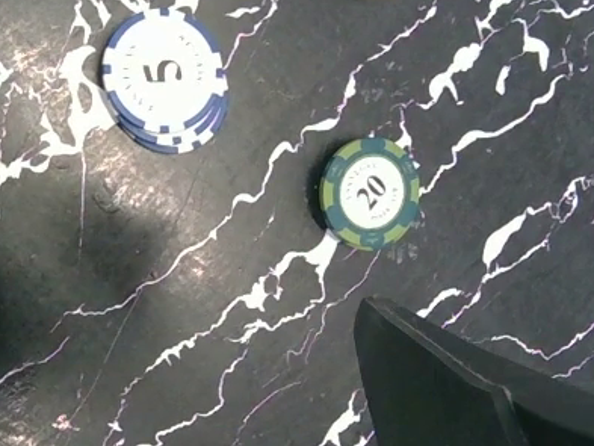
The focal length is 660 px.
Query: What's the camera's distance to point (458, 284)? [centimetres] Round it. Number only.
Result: 28
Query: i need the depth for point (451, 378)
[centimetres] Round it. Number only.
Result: 10
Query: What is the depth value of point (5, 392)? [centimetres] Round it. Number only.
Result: 21
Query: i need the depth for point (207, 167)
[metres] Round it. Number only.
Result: 0.23
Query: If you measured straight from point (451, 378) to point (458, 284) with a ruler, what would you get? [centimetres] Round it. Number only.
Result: 18
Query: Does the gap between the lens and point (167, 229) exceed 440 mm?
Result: no
